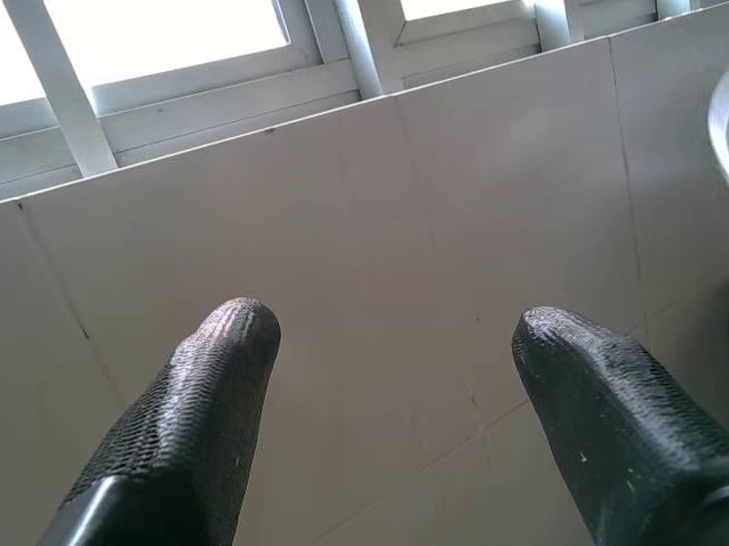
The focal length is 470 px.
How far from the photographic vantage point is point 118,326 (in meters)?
0.221

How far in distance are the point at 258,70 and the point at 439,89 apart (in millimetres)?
129

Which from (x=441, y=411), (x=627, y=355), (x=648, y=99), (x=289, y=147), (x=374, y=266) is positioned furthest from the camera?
(x=648, y=99)

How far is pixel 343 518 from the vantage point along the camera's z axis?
0.296 m

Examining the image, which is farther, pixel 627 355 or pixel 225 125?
pixel 225 125

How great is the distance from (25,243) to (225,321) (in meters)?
0.169

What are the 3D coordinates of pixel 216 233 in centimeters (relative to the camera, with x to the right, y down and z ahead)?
(-7.4, -2.0, 23.4)

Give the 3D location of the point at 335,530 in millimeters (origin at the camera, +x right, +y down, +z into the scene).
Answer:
(-19, 164, 295)

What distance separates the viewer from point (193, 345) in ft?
0.250

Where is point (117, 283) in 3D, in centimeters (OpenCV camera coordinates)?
(-11.6, 0.5, 21.8)

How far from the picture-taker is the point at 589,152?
34.6 cm

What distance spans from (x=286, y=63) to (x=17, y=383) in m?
0.254

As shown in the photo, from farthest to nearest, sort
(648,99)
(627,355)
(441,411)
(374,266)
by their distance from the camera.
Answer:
(648,99)
(441,411)
(374,266)
(627,355)

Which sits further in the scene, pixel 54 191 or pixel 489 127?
pixel 489 127

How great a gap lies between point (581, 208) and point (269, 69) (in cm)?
25.1

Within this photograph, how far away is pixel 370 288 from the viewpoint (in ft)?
0.913

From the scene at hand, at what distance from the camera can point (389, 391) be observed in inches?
11.68

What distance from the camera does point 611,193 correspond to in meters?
0.364

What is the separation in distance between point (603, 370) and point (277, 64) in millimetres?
320

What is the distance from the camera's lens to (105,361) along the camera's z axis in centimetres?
22.1

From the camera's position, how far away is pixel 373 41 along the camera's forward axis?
32.2 cm
